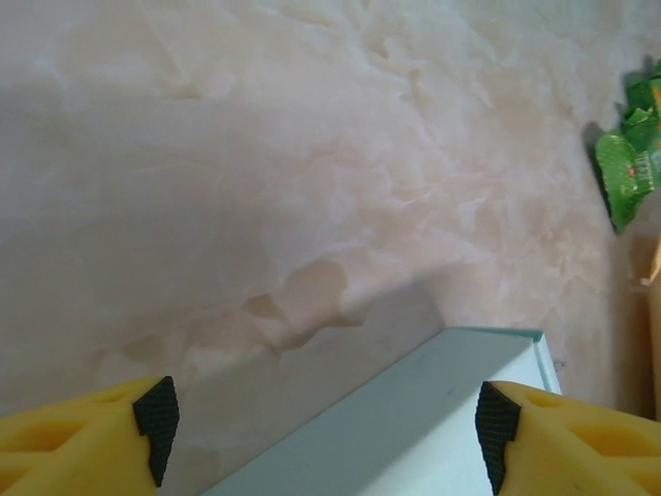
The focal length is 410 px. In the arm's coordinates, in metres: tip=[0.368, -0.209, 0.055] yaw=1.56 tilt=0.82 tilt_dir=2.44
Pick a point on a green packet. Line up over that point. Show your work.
Green packet: at (627, 150)
Spot straight below the gripper: (254, 376)
Gap right in the picture ≈ 0.244 m
Gap up in the picture ≈ 0.122 m
Picture right, in the arm's axes = (cos(yaw), sin(yaw)) = (cos(1.56), sin(1.56)) = (0.011, 1.000)
Picture up, in the arm's axes = (-sin(yaw), cos(yaw)) = (-1.000, 0.011)
Move = gap right × picture right + gap up × picture up = 0.244 × (0.011, 1.000) + 0.122 × (-1.000, 0.011) = (-0.119, 0.245) m
Target = tip + move = (0.368, -0.209) + (-0.119, 0.245) = (0.249, 0.036) m
Length of the move = √((-0.119)² + 0.245²) = 0.272 m
Lined up before the move (within 0.02 m)? 0.272 ≥ 0.02, so no
